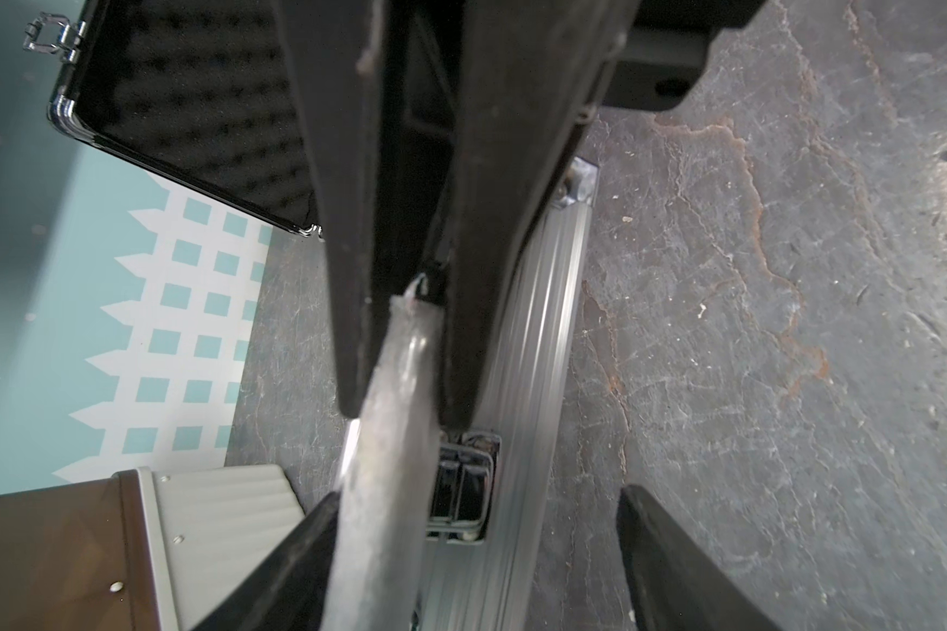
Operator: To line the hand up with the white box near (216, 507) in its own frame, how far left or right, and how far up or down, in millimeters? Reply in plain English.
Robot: Aligning the claw with the white box near (216, 507) in gripper coordinates takes 240 millimeters left and 211 millimeters down.
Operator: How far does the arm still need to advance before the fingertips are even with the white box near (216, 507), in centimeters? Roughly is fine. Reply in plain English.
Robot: Along the tool axis, the white box near (216, 507) sits beyond the tool tip by 15 centimeters.
